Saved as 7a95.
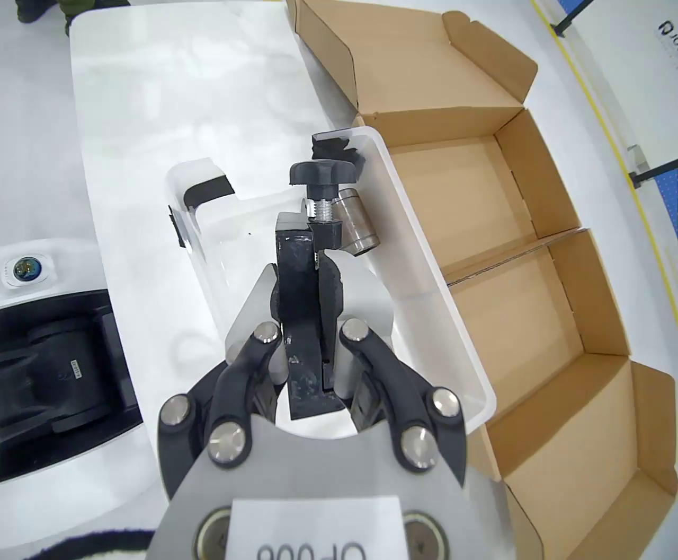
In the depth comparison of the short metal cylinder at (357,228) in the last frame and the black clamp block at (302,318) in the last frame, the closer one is the black clamp block.
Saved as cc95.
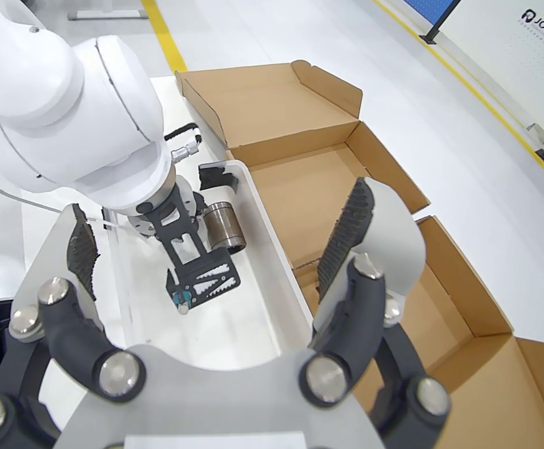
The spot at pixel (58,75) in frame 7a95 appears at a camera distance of 85.9 cm.
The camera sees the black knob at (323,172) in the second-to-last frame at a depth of 12.3 cm.
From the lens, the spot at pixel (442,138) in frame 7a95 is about 39.4 cm away.
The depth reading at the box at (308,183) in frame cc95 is 53.9 cm.
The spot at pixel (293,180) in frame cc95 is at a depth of 53.1 cm.
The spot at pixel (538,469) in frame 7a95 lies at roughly 26.4 cm from the camera.
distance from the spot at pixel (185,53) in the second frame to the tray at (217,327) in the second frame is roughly 171.6 cm
